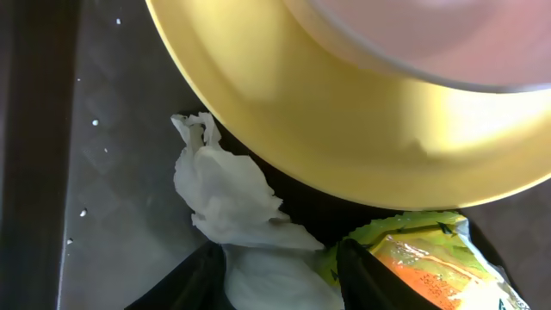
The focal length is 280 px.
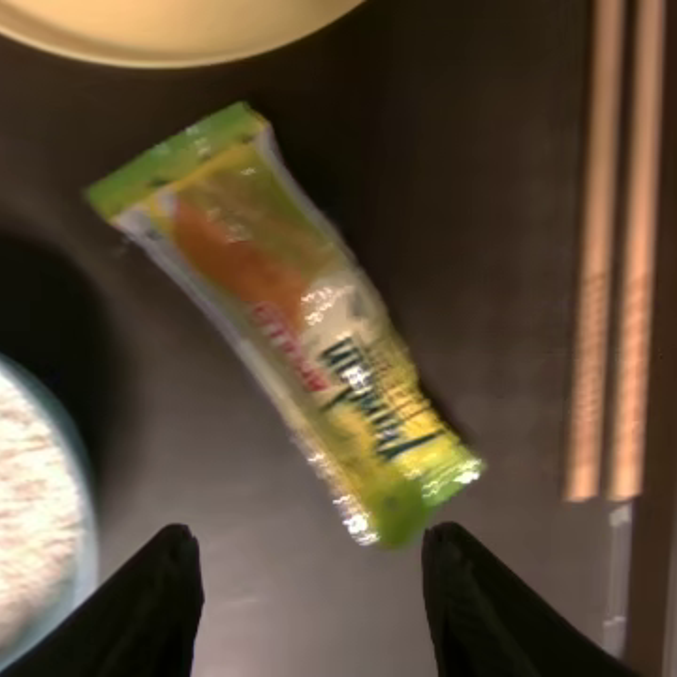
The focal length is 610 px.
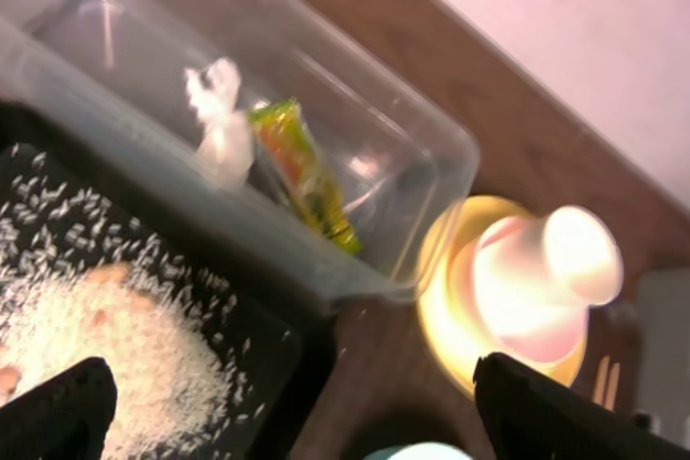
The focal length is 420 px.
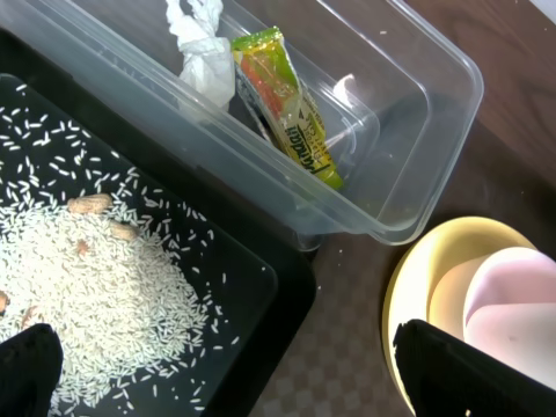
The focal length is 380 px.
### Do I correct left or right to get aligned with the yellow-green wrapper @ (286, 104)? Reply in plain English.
To reach the yellow-green wrapper @ (286, 104), the hand has to go right.

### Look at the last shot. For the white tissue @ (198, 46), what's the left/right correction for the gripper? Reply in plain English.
The side offset from the fingertips to the white tissue @ (198, 46) works out to 1.7 centimetres left.

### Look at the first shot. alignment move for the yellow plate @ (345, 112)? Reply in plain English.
The gripper is lined up with the yellow plate @ (345, 112) once it moves 2.5 centimetres right and 4.2 centimetres up.

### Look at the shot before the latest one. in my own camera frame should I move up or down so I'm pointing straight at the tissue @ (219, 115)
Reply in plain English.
In the gripper's camera frame, the direction toward the tissue @ (219, 115) is up.

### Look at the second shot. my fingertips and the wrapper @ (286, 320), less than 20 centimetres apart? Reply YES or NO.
YES

